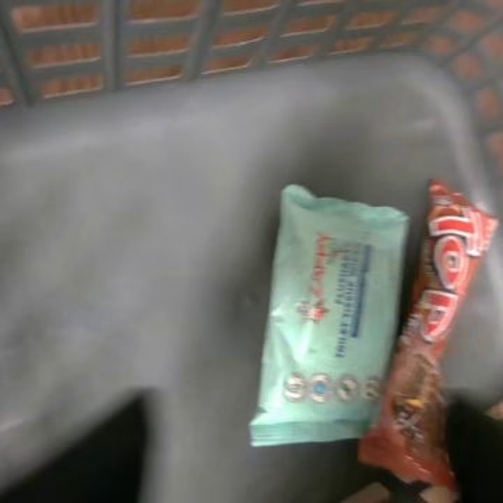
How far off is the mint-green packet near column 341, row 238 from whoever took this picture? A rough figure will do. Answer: 10 inches.
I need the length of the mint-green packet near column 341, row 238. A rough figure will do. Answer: 5 inches.
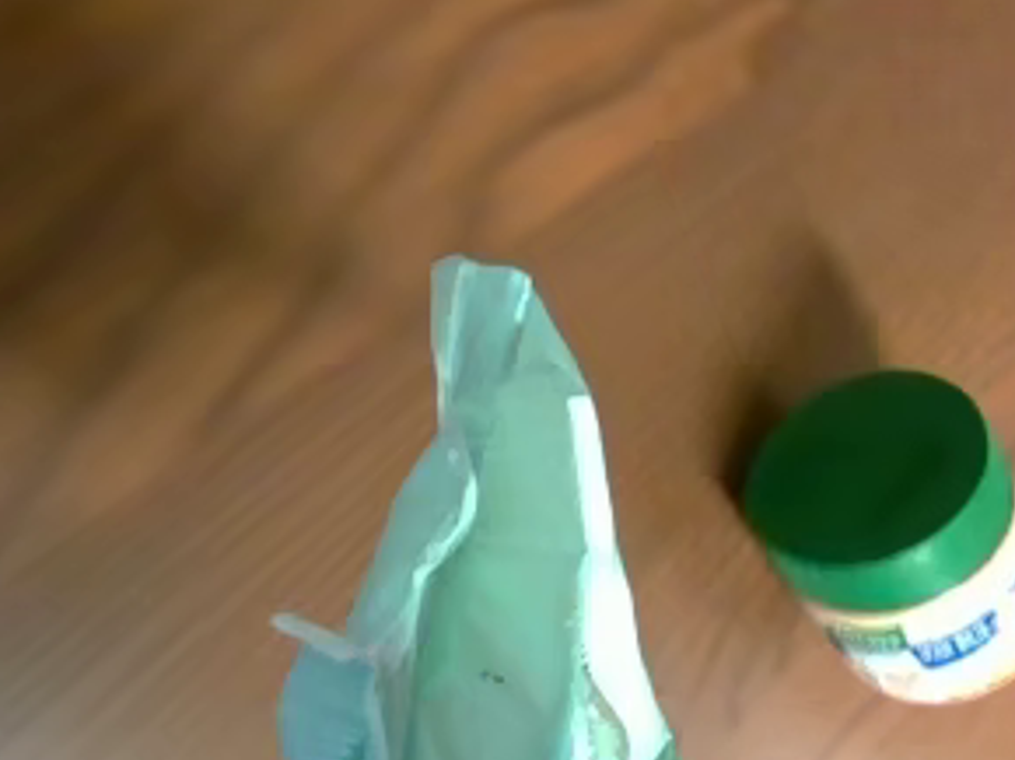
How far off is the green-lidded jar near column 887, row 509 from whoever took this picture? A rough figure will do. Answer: 12 inches.
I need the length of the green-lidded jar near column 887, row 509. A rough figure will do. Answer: 4 inches.
